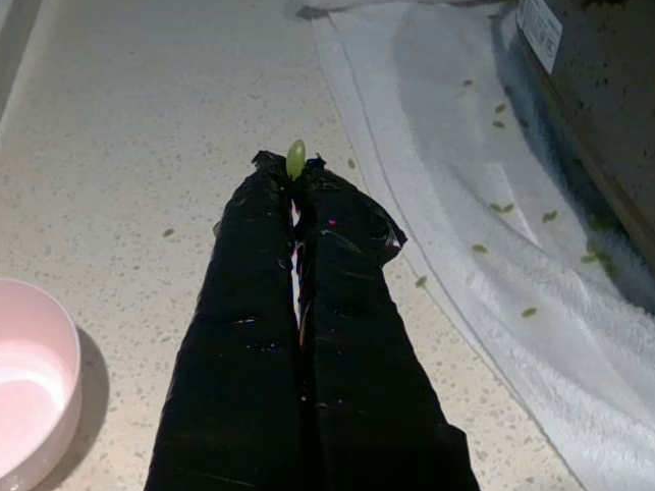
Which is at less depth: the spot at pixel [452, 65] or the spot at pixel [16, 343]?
spot at pixel [16, 343]
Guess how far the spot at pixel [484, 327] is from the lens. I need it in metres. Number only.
0.364
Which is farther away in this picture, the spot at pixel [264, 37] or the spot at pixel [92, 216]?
spot at pixel [264, 37]
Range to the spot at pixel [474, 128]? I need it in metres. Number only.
0.463
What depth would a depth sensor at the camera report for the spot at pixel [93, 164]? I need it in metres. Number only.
0.439
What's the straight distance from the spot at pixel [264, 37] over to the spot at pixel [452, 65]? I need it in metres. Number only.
0.151
